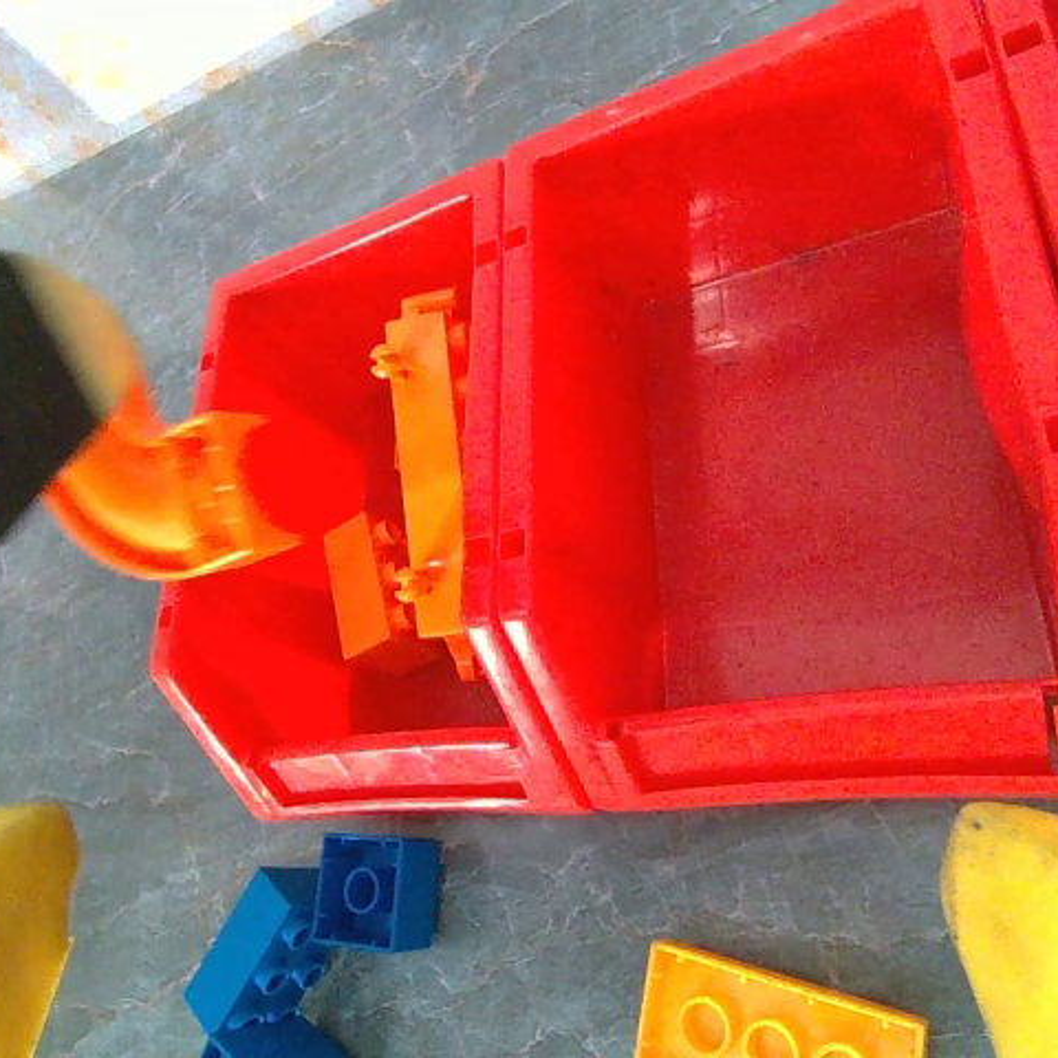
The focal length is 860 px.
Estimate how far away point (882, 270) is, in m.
0.26
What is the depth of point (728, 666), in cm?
24.3
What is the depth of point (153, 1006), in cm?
31.5
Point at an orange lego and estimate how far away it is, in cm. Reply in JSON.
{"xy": [708, 1008], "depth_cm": 21.1}
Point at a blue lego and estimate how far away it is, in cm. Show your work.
Position in the image: (380, 882)
Endpoints: (317, 886), (438, 899)
Size in the image = sqrt((438 - 317)^2 + (899 - 886)^2) = 122 px
Actual size: about 3.8 cm
Depth = focal length * actual size / size in the image = 860 * 3.8 / 122 = 26.8 cm
